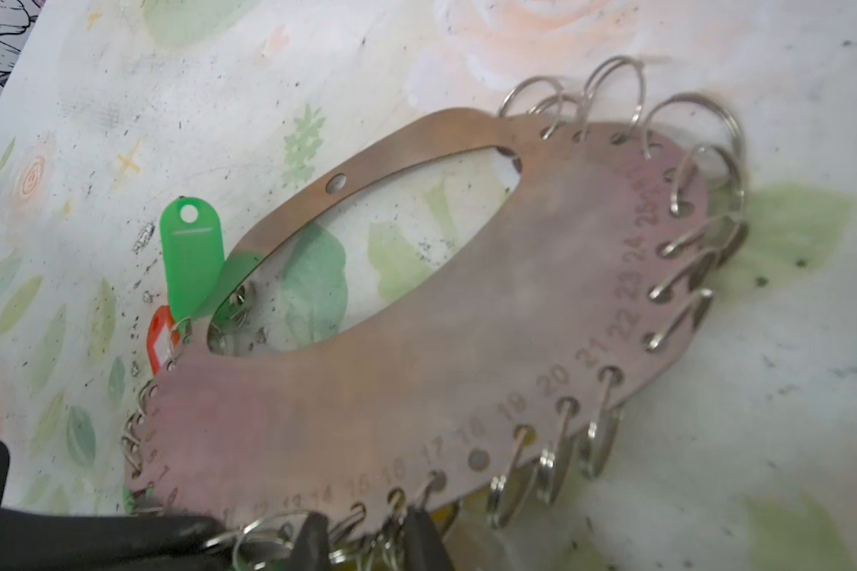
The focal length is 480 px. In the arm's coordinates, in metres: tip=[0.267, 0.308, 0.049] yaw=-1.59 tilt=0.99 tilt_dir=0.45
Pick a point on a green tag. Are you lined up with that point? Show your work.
Green tag: pixel (191, 287)
Going straight down, the gripper lands at: (370, 535)
Error right in the image ≈ -0.084 m
Error up in the image ≈ 0.070 m
Image right, in the arm's axes = (cos(yaw), sin(yaw)) = (cos(-1.59), sin(-1.59)) = (-0.019, -1.000)
Image up, in the arm's axes = (-sin(yaw), cos(yaw)) = (1.000, -0.019)
Move = error right × image right + error up × image up = -0.084 × (-0.019, -1.000) + 0.070 × (1.000, -0.019) = (0.072, 0.083) m
Goal = tip + move = (0.267, 0.308) + (0.072, 0.083) = (0.339, 0.391) m
Length of the move = √(0.072² + 0.083²) = 0.110 m
Lined up (within 0.02 m)? 0.110 ≥ 0.02, so no
